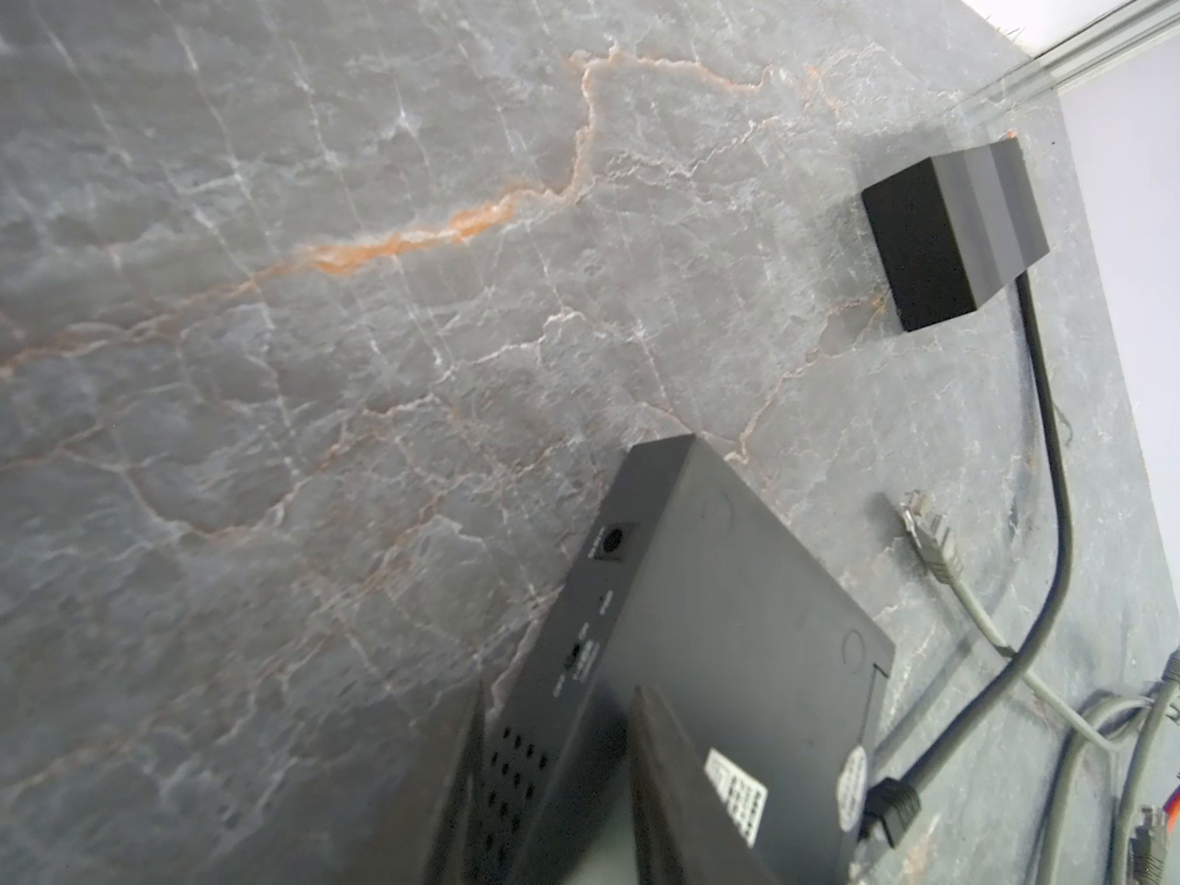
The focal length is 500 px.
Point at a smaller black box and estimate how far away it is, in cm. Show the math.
Pixel: (953, 213)
Endpoints: (936, 156), (982, 303)
Apparent size = √((982 − 936)² + (303 − 156)²) = 154 px
Physical size ≈ 6.3 cm
Distance from the camera = focal length × physical size / apparent size = 500 × 6.3 / 154 = 20.5 cm
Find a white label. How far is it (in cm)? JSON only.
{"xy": [855, 769], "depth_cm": 12.9}
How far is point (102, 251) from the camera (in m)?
0.085
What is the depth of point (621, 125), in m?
0.156
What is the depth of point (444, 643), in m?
0.106
